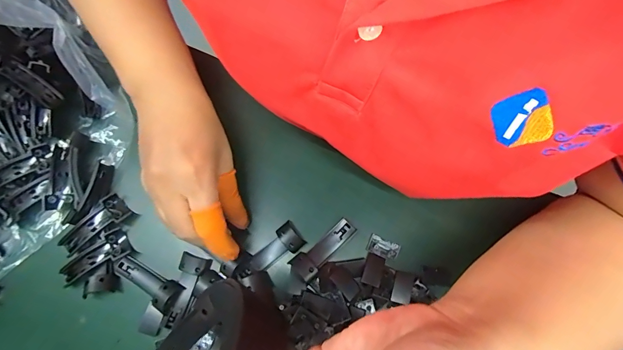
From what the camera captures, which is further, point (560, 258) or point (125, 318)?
point (125, 318)

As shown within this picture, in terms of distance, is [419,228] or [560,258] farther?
[419,228]

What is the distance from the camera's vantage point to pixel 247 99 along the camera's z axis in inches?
13.76

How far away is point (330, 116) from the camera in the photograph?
0.220m

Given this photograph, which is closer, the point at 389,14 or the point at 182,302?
the point at 389,14

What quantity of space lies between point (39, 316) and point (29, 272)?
3.8 cm

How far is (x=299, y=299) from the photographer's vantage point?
302 mm

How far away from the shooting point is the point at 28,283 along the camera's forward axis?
0.315 metres

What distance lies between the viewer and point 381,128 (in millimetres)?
207

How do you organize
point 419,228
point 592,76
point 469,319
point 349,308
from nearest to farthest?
1. point 592,76
2. point 469,319
3. point 349,308
4. point 419,228

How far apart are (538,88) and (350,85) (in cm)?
8.8

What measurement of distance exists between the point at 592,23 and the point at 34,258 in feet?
1.331

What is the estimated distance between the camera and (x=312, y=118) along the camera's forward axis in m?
0.228

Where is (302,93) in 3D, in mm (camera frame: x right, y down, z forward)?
(-5, -49, 219)

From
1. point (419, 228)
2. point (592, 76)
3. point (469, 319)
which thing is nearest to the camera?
point (592, 76)

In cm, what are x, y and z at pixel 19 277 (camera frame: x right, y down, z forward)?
(-24.9, 8.7, 31.5)

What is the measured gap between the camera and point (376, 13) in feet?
0.562

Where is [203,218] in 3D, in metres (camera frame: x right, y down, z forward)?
(-0.075, 0.030, 0.257)

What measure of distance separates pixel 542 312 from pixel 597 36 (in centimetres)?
11.6

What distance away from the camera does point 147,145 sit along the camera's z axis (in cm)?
27.2

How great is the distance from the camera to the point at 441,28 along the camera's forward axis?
16.7cm

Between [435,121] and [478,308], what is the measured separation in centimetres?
9.4

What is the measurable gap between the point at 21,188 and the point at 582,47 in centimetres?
40.8
